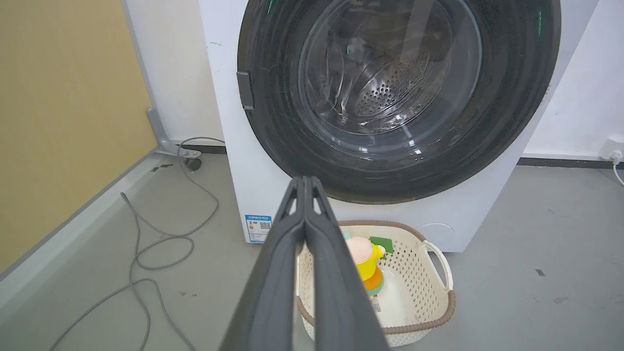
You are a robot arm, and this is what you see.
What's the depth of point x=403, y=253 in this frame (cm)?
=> 59.3 centimeters.
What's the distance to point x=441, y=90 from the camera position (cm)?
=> 44.0 centimeters.
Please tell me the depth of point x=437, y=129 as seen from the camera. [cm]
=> 47.1 centimeters.
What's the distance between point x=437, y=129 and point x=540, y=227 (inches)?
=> 26.2 inches.
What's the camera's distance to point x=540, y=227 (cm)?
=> 76.9 centimeters.
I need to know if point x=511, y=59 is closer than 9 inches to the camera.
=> Nope.
